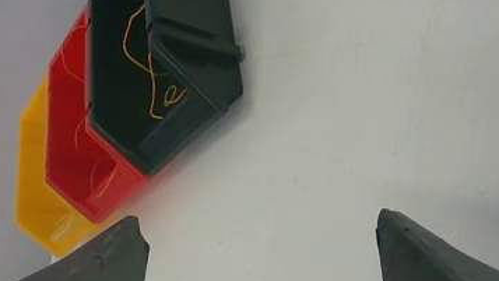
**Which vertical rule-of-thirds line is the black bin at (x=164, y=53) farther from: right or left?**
right

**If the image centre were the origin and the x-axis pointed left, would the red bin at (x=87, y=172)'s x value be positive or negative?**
positive

